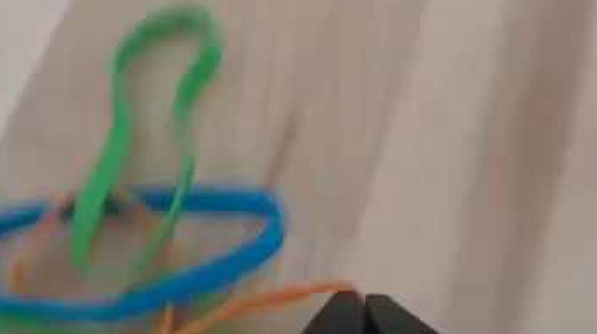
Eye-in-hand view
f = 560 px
**Question:** How far does the spot at pixel (x=539, y=280) lie from the point of view of this shot?
a. 26.6 cm
b. 13.4 cm
**Answer:** b

**Question:** 30 cm: is the spot at pixel (x=525, y=201) farther than that from the camera?
a. No
b. Yes
**Answer:** a

**Question:** Tell me how far into the scene the spot at pixel (x=90, y=242) sits, measured from the camera.
a. 6.3 cm
b. 13.3 cm
**Answer:** b

**Question:** What is the distance between the camera and the spot at pixel (x=343, y=131)?
a. 1.6 cm
b. 3.4 cm
c. 14.6 cm
d. 7.0 cm
**Answer:** c

**Question:** How far back from the lens is the spot at pixel (x=150, y=298)?
a. 5.7 cm
b. 12.1 cm
**Answer:** b

**Question:** depth of the spot at pixel (x=498, y=213)
a. 7.3 cm
b. 13.9 cm
**Answer:** b

**Question:** What's the distance from my viewpoint to the spot at pixel (x=177, y=211)?
a. 13.3 cm
b. 8.4 cm
**Answer:** a

**Question:** Estimate the distance that separates the spot at pixel (x=177, y=211) and the spot at pixel (x=90, y=242).
a. 8.7 cm
b. 4.4 cm
c. 17.3 cm
d. 2.2 cm
**Answer:** d

